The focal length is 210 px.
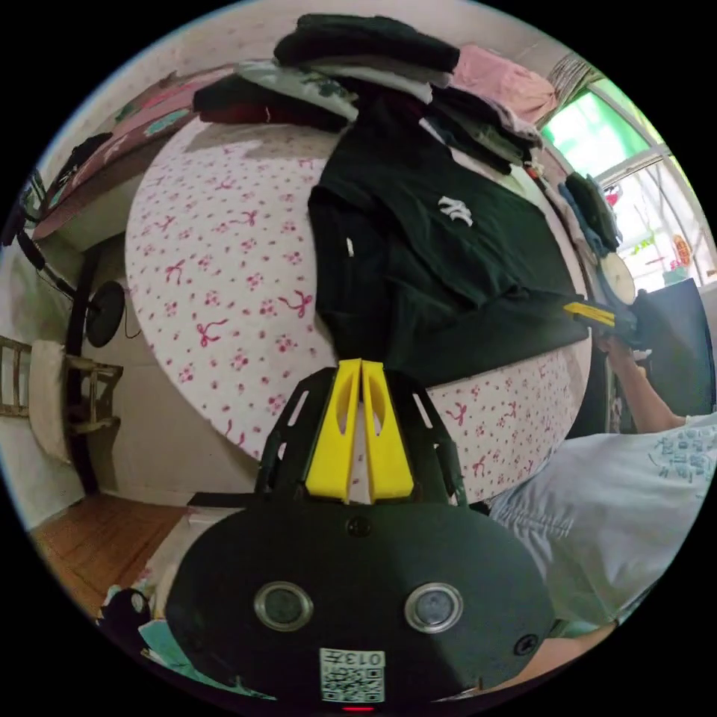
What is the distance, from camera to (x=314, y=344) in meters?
0.216

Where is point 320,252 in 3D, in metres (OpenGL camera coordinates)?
(-0.048, 0.128, -0.221)

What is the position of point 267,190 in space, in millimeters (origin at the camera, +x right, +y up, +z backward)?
(-132, 241, -215)

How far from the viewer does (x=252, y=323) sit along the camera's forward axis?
19.9 centimetres

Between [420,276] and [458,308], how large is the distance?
72mm

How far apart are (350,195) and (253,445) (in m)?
0.332

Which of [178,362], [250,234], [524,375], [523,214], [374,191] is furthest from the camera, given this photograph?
[523,214]

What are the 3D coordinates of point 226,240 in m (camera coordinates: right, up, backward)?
(-0.163, 0.148, -0.196)

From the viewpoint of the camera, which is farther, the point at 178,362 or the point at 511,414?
the point at 511,414

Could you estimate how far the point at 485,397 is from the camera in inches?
10.87

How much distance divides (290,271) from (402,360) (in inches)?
6.42

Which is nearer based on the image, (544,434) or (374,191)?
(374,191)

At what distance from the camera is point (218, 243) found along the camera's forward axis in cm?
19.3

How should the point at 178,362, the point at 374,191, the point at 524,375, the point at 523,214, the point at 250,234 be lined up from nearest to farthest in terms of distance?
the point at 178,362 → the point at 250,234 → the point at 374,191 → the point at 524,375 → the point at 523,214

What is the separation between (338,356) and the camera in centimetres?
21.7

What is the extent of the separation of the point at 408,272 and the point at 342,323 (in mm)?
120

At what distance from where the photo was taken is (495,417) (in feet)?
0.920

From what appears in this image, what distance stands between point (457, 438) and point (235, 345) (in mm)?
291

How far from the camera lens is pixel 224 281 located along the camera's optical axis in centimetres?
19.3

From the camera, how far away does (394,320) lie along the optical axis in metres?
0.234

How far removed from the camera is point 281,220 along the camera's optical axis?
21.8cm

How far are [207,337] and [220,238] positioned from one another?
0.412 ft
